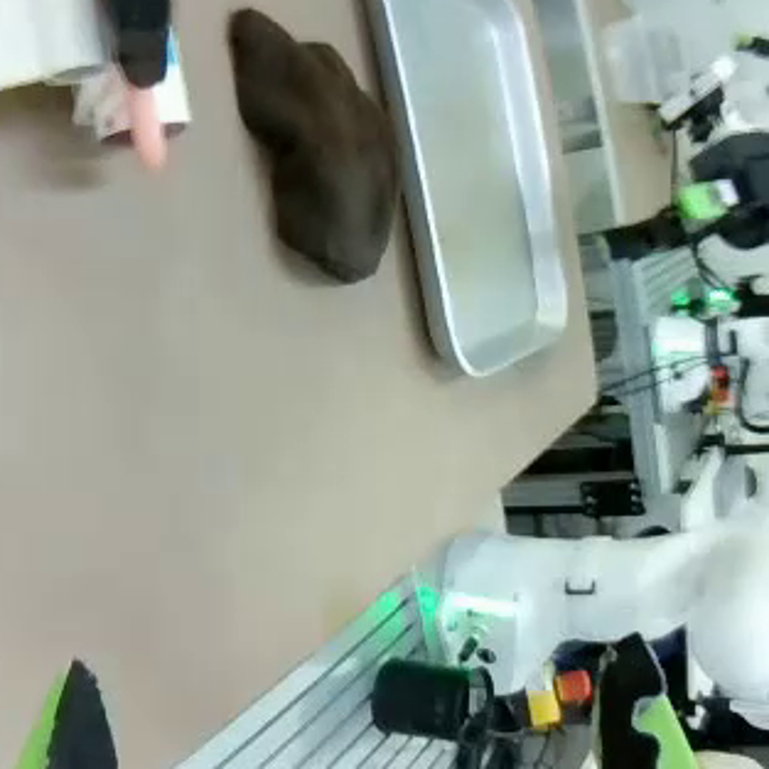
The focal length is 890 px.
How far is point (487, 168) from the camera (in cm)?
82.0
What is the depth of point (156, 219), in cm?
46.1
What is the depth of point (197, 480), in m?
0.474
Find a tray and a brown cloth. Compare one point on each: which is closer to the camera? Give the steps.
Tray: at (450, 33), depth ≈ 78.0 cm
Brown cloth: at (308, 111), depth ≈ 51.7 cm
Comparison: 51.7 < 78.0
Answer: brown cloth
